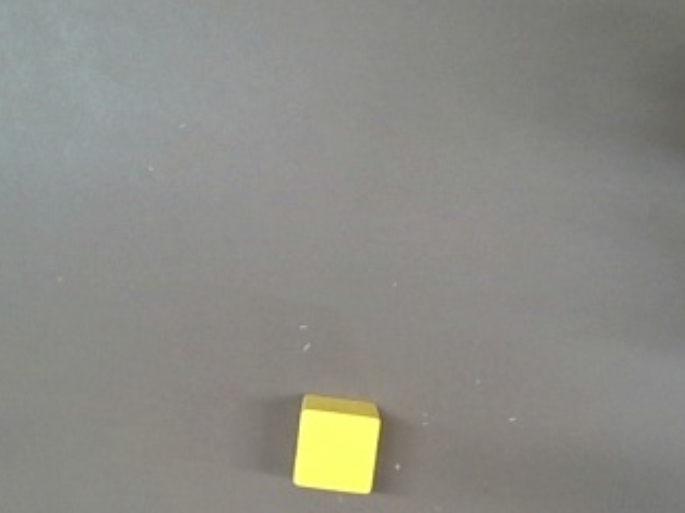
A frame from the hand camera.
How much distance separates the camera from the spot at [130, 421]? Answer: Around 56.5 centimeters.
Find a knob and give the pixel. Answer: I can't tell, because I don't see any knob.
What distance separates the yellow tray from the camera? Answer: I can't answer that: there isn't a yellow tray in the photo.
